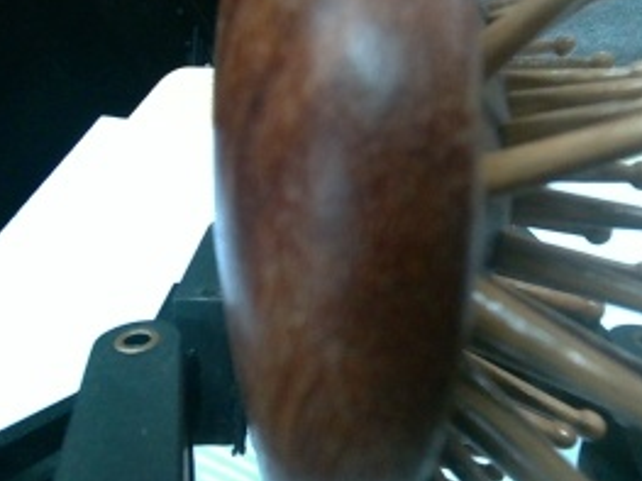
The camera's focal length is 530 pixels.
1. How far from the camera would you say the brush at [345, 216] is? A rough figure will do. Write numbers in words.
forty-nine millimetres
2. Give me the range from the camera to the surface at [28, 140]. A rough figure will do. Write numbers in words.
one thousand one hundred eleven millimetres
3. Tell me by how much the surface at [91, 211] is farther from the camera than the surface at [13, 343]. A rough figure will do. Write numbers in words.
fifty-nine millimetres
